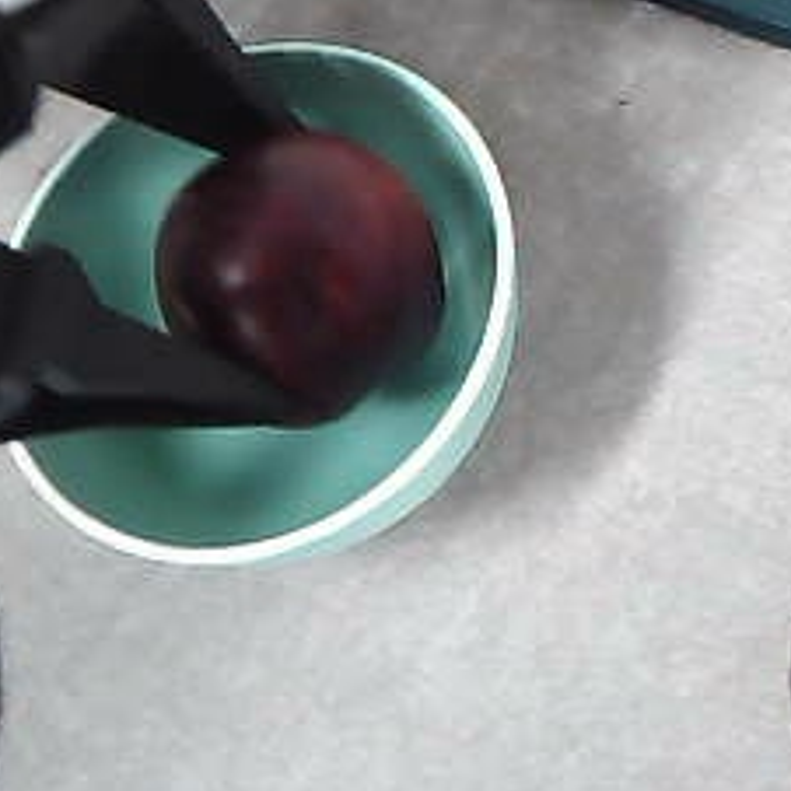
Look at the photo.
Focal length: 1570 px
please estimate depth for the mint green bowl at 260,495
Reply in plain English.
357 mm, roughly.
